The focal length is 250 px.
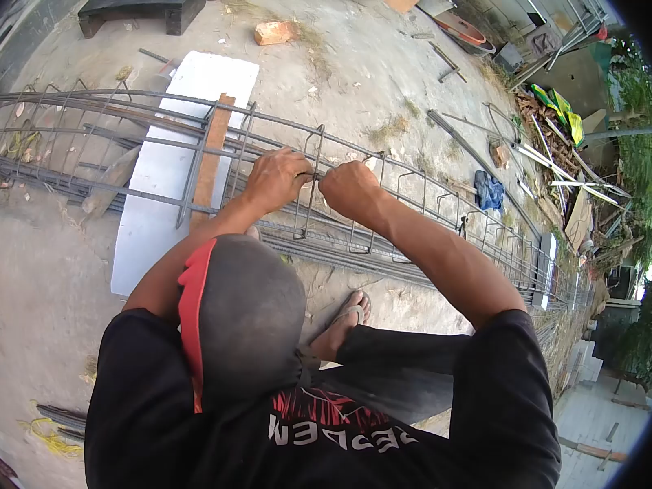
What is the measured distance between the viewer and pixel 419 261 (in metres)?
0.32

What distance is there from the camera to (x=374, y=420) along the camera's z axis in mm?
235

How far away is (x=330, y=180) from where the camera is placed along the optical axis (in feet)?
1.27

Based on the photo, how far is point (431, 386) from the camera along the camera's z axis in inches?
15.15

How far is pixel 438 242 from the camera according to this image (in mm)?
292

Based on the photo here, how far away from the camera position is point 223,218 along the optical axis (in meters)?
0.34

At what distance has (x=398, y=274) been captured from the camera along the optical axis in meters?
0.81

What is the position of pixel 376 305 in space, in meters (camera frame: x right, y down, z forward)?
(0.168, 0.200, 0.797)

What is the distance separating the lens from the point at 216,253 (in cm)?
18.2

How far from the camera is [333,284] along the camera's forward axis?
2.414 feet

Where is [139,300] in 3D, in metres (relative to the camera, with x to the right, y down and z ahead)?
(-0.209, 0.064, 0.221)

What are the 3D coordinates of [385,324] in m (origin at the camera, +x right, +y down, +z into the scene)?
(0.206, 0.269, 0.809)

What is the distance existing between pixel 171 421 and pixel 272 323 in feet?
0.41

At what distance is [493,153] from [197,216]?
142.1 centimetres

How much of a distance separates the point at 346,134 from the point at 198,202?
53.0 cm

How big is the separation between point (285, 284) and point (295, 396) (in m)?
0.19

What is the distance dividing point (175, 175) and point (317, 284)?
47.6 centimetres
